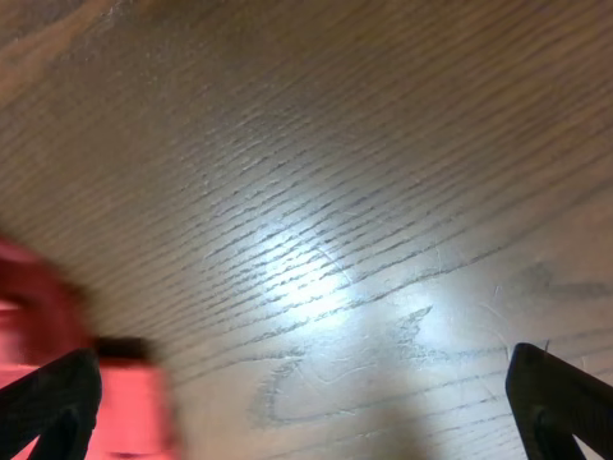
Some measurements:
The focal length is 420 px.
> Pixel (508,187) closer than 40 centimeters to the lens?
yes
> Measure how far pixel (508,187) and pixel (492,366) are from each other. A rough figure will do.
Around 10 centimeters.
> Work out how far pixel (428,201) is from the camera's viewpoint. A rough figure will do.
19 centimeters from the camera.
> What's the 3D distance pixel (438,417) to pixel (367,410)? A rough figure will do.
Just about 4 centimeters.
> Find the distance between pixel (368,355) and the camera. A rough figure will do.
Pixel (368,355) sits about 23 centimeters away.
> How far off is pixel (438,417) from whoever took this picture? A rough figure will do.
24 centimeters or so.
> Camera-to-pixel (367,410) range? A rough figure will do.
Roughly 24 centimeters.
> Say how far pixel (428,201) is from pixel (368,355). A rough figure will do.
My estimate is 9 centimeters.
